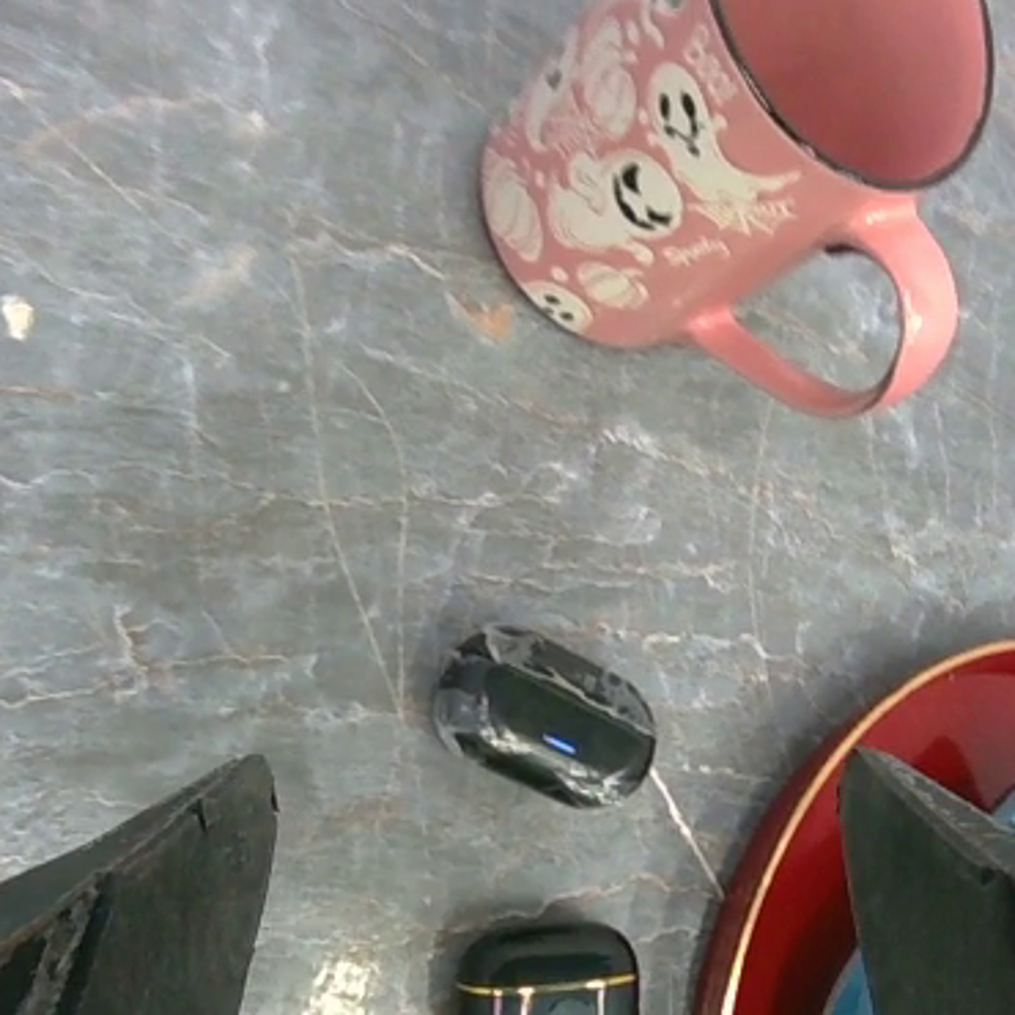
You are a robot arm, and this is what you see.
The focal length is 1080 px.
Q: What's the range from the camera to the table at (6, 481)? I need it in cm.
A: 25.3 cm.
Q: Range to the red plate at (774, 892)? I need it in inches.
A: 13.2 in.
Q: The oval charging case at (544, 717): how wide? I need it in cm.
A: 3.9 cm.
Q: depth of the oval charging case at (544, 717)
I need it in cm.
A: 28.5 cm.
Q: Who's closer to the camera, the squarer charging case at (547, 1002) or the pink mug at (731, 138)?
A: The pink mug.
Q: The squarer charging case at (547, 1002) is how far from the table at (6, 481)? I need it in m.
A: 0.186 m.
